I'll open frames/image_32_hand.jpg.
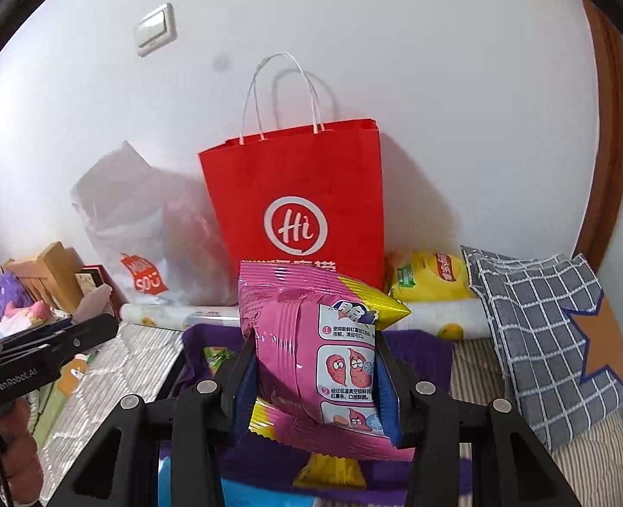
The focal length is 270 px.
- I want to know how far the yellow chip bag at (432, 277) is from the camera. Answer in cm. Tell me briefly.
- Its depth is about 38.0 cm.
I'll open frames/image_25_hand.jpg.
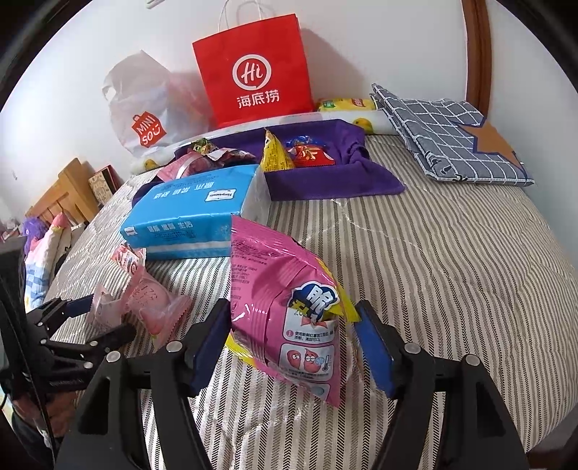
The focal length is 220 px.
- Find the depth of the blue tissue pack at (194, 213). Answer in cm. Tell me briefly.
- 17.2 cm.
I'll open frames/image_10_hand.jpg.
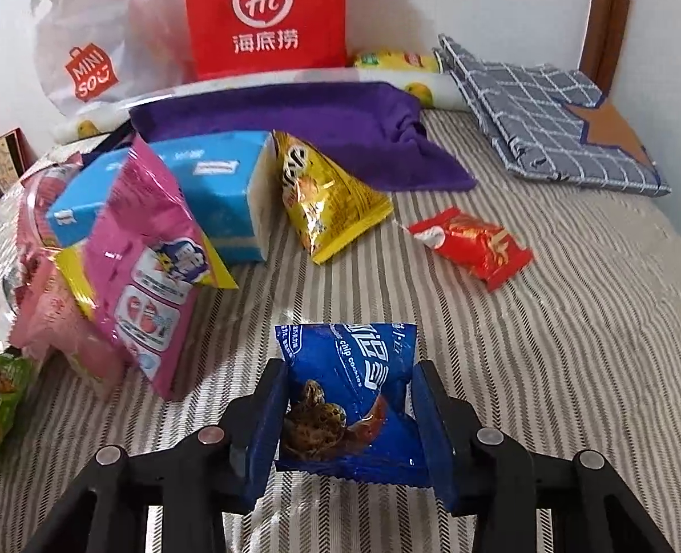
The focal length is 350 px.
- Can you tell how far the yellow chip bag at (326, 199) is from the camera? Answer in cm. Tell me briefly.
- The camera is 21.3 cm from the yellow chip bag at (326, 199).
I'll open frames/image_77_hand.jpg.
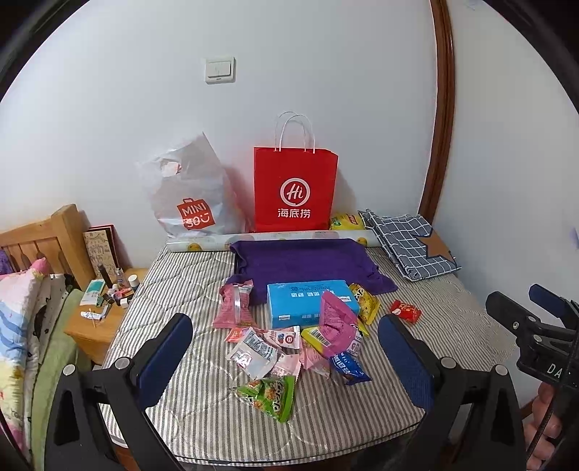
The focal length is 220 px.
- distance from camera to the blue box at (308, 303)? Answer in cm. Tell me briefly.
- 36.6 cm.
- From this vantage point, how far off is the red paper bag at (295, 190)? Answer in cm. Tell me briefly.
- It's about 61.3 cm away.
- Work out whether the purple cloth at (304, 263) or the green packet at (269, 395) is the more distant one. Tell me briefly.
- The purple cloth is more distant.
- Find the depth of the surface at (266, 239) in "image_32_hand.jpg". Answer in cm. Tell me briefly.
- Roughly 36.0 cm from the viewpoint.
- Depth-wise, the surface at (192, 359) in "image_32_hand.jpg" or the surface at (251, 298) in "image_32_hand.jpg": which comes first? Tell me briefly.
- Pretty sure it's the surface at (251, 298) in "image_32_hand.jpg".
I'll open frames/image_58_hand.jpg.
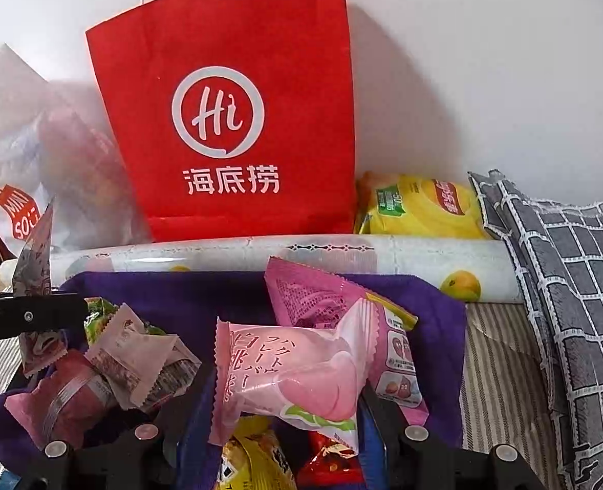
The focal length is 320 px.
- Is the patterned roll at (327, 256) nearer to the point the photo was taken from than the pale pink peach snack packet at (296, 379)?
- nope
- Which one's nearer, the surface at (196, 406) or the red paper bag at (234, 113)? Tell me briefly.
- That's the surface at (196, 406).
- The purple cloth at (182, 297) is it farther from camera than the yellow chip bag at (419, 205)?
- nope
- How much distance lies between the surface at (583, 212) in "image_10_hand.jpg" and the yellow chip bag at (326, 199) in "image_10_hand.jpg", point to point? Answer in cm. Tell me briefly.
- 23.3 cm or so.
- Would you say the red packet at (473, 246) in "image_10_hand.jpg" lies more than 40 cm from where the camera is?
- nope
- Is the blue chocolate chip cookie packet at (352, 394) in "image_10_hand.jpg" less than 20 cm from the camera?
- yep
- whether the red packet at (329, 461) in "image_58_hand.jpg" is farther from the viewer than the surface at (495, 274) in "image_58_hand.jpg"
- nope
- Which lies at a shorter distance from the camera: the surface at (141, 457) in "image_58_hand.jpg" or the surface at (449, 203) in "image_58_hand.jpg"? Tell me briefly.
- Pretty sure it's the surface at (141, 457) in "image_58_hand.jpg".
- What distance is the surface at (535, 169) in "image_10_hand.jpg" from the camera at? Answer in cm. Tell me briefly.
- 27.5 cm, roughly.
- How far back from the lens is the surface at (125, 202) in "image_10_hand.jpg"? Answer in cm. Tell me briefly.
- Roughly 14.0 cm from the viewpoint.
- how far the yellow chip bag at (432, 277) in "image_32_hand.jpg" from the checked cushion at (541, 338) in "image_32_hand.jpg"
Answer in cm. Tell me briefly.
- Around 19.6 cm, point to point.
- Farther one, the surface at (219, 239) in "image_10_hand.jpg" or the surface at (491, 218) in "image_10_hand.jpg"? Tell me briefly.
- The surface at (491, 218) in "image_10_hand.jpg".
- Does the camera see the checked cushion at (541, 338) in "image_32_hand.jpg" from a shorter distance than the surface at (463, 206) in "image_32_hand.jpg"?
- yep
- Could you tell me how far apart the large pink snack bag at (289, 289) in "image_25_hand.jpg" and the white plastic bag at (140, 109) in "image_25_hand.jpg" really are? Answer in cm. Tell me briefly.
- The distance is about 54.6 cm.
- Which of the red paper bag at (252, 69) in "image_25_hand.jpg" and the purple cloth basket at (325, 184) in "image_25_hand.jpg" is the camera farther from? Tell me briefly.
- That's the red paper bag.
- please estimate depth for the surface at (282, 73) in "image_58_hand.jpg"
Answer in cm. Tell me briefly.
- Estimated at 21.3 cm.
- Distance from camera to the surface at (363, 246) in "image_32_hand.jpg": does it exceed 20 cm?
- yep
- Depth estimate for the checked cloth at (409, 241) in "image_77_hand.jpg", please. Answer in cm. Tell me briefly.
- Estimated at 65.0 cm.
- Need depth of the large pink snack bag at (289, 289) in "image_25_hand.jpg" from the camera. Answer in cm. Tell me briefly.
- That's 10.1 cm.
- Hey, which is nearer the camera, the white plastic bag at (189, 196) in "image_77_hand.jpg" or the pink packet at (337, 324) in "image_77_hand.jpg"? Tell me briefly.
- Pretty sure it's the pink packet.
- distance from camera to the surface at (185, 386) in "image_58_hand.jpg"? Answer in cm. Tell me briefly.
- 18.5 cm.
